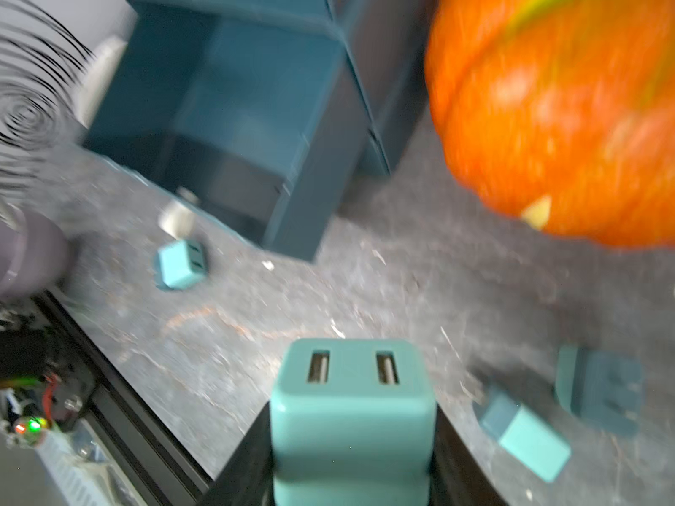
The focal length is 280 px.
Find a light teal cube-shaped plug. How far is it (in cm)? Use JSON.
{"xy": [182, 260], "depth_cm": 29.5}
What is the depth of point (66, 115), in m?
0.513
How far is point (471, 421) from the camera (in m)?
0.212
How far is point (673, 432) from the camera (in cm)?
17.8
